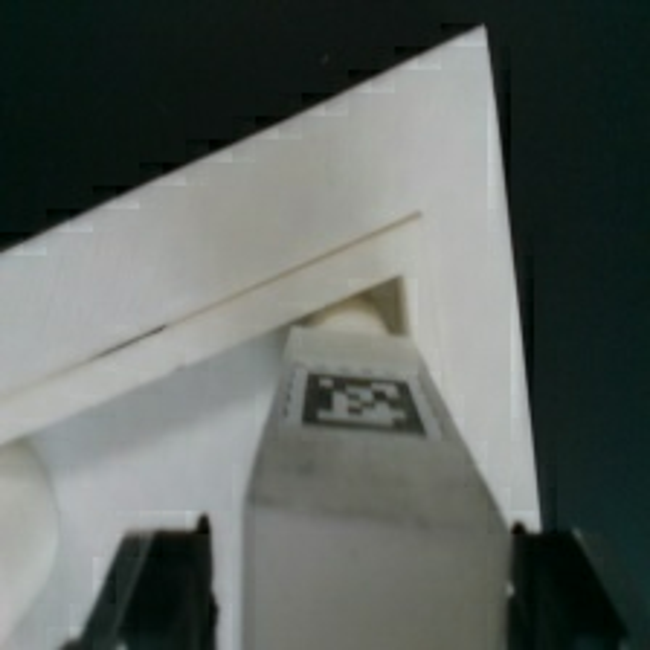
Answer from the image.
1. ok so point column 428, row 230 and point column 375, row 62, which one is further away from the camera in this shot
Point column 375, row 62
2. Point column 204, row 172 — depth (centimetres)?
11.4 centimeters
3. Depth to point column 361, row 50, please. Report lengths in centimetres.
13.8 centimeters
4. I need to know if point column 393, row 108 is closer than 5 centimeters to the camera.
No
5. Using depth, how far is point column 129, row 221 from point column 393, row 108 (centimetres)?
6.8 centimeters
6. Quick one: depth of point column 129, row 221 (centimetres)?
11.6 centimeters
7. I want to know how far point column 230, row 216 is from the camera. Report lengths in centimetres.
11.5 centimeters
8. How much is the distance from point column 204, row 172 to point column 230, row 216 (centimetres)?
0.9 centimeters
